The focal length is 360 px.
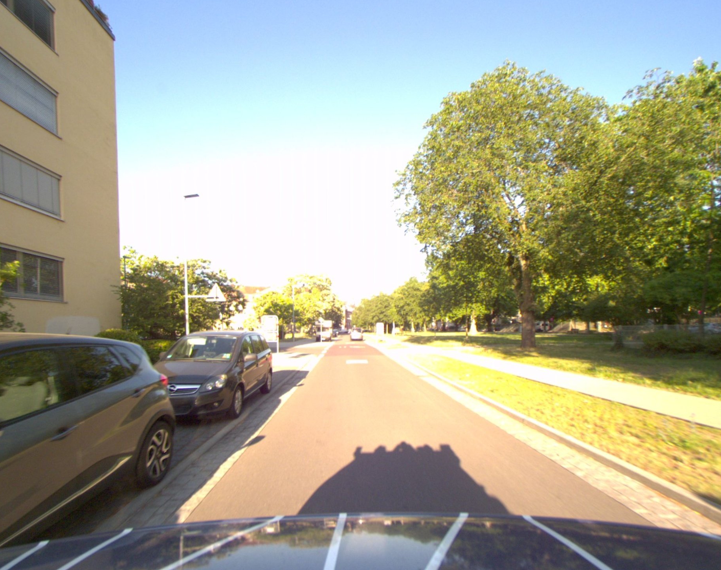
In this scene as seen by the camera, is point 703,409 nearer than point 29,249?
Yes

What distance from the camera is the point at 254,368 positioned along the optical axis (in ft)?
24.8

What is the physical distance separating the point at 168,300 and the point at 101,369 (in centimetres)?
1187

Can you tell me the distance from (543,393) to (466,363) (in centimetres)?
676

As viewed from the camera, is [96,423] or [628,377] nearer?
[96,423]

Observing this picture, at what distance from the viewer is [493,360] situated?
16339 millimetres

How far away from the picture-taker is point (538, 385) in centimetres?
934

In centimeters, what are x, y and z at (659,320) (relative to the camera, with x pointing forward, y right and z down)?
(2596, 2077, 266)

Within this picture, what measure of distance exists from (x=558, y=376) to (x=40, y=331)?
1600 centimetres

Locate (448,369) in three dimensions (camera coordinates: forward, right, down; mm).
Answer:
(13998, 3436, 3375)

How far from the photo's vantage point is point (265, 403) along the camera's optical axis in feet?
26.8

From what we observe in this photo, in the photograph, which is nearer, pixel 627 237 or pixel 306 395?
pixel 306 395

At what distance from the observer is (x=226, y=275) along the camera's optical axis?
4107cm

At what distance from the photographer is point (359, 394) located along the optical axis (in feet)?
30.1

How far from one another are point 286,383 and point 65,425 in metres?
9.33

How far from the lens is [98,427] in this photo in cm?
263

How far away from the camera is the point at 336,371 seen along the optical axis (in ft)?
46.0

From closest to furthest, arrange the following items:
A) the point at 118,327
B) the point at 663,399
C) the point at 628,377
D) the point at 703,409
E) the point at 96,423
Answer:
the point at 96,423, the point at 703,409, the point at 663,399, the point at 628,377, the point at 118,327

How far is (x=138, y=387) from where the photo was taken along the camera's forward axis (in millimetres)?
3504

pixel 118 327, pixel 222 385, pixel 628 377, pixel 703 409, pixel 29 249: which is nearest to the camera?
pixel 222 385

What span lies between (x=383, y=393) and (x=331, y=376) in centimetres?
372

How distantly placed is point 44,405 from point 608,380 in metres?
11.4

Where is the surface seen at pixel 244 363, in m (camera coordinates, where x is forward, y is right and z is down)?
(6.86, -2.34, 1.56)
